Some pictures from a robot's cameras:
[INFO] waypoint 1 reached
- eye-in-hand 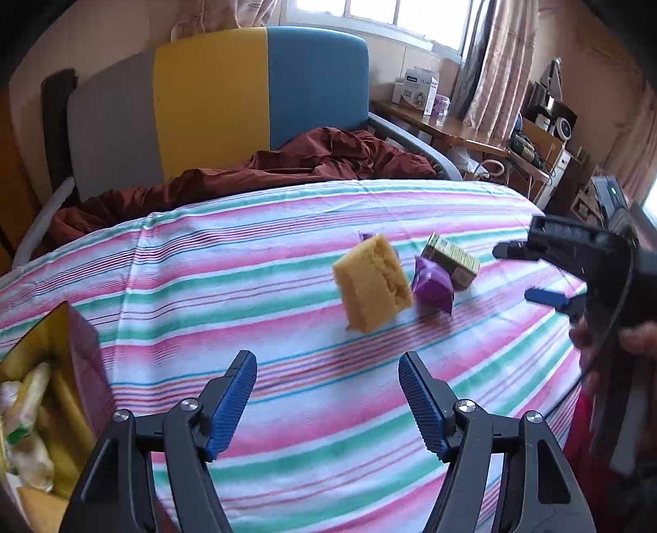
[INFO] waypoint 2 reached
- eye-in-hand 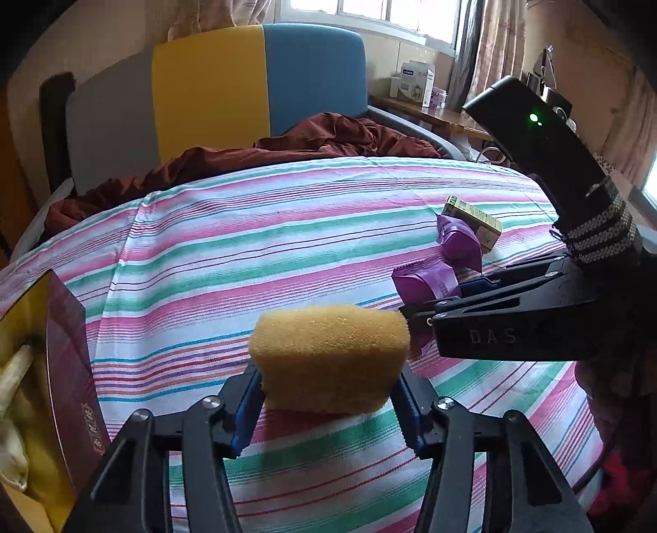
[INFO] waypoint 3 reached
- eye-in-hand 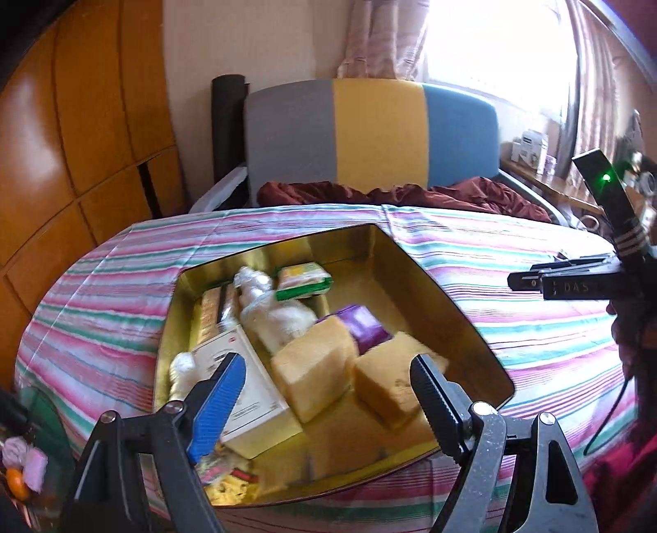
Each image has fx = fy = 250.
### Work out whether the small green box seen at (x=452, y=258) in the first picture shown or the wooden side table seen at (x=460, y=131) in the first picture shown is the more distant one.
wooden side table

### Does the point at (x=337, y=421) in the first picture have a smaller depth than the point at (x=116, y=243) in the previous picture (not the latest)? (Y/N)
Y

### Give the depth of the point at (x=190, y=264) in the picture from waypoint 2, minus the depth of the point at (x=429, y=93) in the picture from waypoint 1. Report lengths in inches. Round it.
-25

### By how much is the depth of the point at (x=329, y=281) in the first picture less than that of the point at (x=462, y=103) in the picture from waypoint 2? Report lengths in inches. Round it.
33

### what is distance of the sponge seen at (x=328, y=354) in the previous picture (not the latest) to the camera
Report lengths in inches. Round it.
3

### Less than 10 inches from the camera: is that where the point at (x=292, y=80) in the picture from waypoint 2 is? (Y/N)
N

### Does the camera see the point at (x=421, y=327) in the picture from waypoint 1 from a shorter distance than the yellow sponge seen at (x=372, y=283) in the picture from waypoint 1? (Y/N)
N

